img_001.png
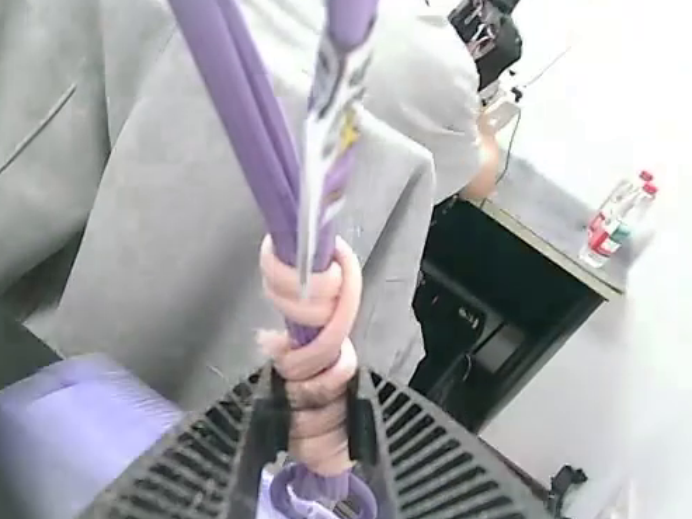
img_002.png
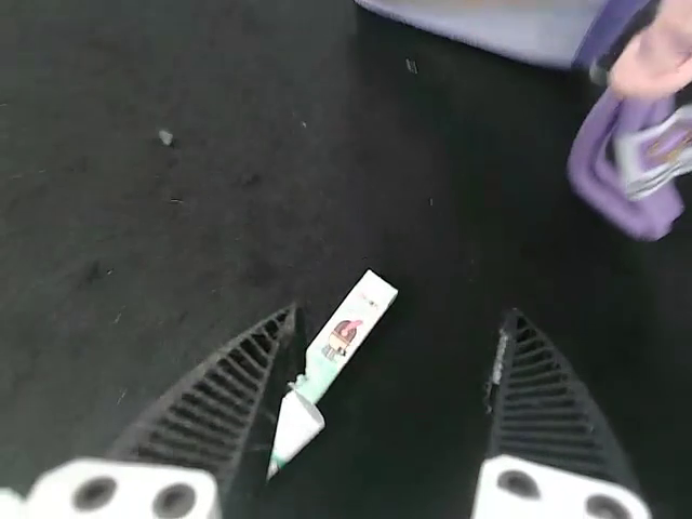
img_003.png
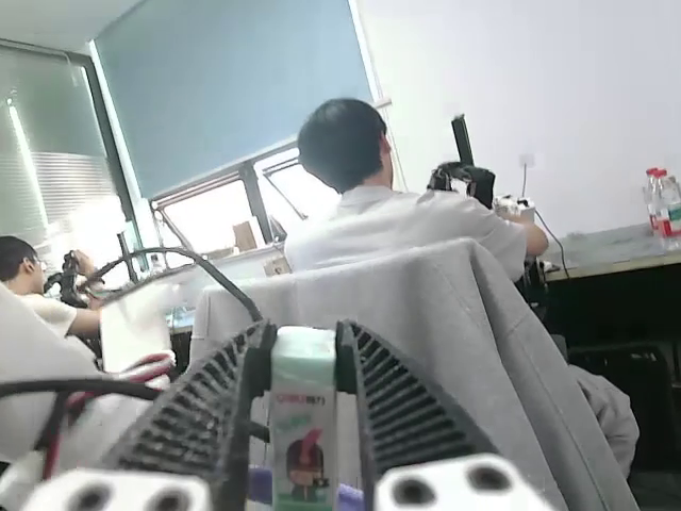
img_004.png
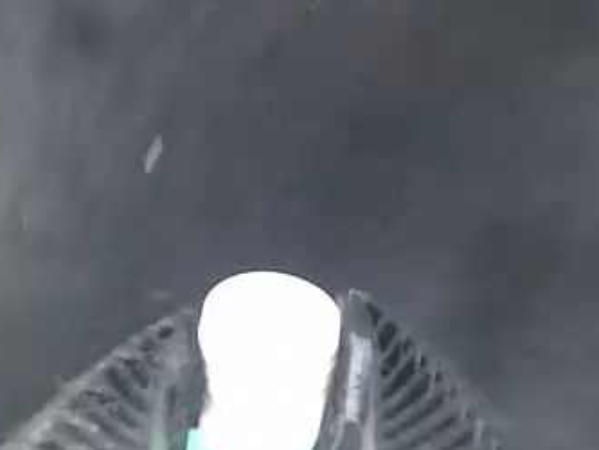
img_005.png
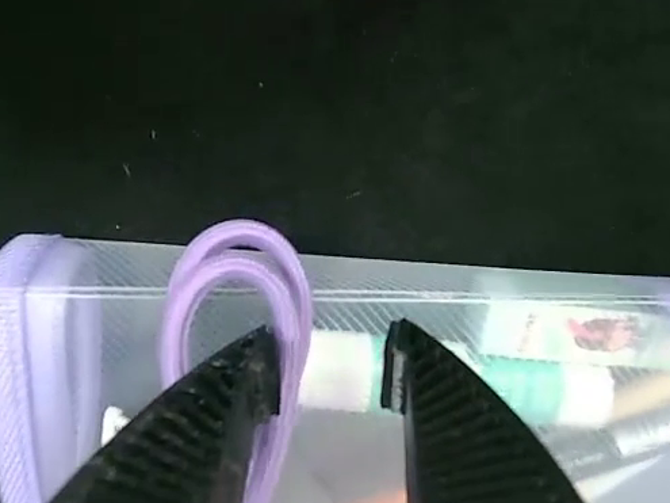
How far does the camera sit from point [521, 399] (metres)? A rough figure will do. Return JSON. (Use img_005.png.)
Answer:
{"estimate_m": 0.2}
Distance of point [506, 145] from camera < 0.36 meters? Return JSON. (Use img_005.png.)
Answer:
{"estimate": true}
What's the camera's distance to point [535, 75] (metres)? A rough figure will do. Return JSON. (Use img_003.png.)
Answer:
{"estimate_m": 1.7}
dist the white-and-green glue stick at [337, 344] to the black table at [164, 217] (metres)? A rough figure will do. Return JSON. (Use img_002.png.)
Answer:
{"estimate_m": 0.1}
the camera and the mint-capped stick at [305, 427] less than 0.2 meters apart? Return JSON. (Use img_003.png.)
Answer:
{"estimate": true}
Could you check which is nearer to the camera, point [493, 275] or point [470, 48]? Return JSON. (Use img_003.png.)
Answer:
{"estimate": "point [493, 275]"}
